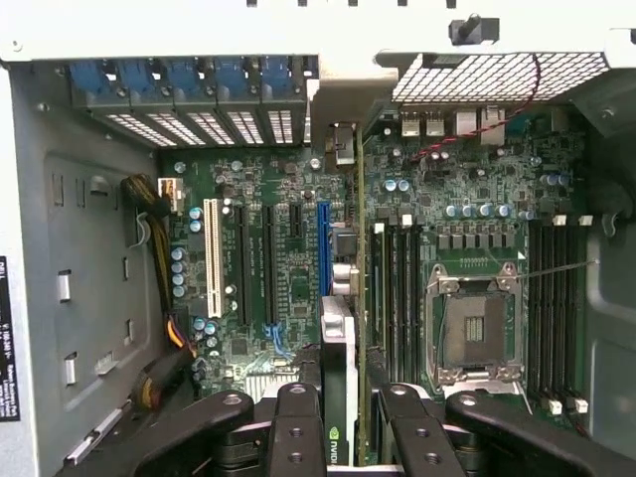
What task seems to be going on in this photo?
Installing or removing a computer card
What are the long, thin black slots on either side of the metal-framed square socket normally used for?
Holding memory (RAM) modules
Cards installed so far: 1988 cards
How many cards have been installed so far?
1988 cards
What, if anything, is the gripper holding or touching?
The gripper appears to be holding an upright computer card with an NVIDIA logo between its black fingers.
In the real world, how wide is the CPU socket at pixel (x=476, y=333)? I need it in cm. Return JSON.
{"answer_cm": 7.5}
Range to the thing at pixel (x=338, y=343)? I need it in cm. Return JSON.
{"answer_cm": 12.9}
